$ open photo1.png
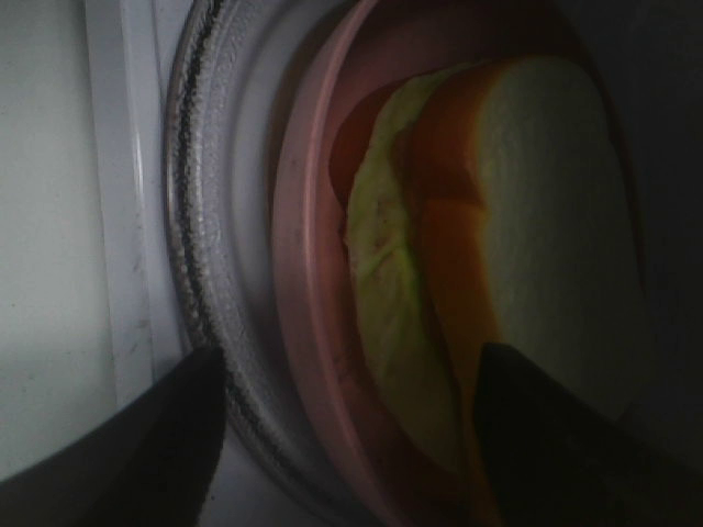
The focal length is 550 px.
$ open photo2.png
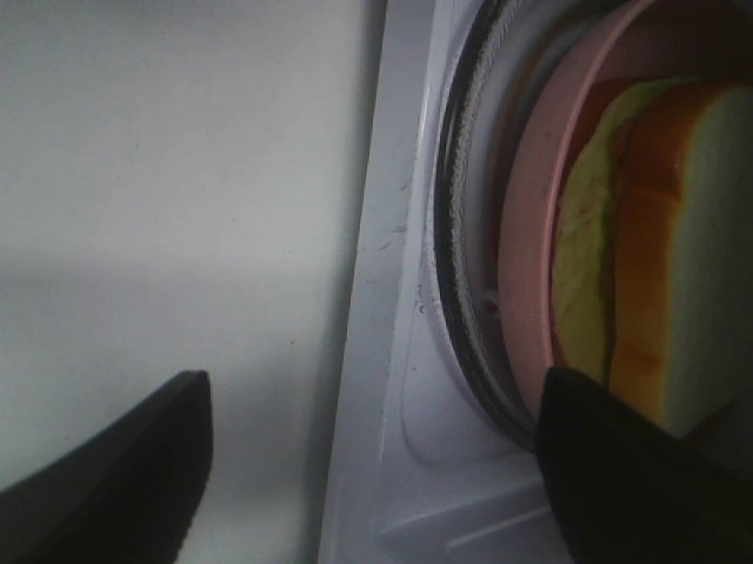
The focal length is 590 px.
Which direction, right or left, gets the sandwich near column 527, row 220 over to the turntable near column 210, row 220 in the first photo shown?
left
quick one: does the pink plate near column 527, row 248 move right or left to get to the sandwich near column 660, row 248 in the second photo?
right
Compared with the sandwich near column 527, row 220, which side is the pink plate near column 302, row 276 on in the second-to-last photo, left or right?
left
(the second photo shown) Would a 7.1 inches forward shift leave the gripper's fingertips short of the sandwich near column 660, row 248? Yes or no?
No.
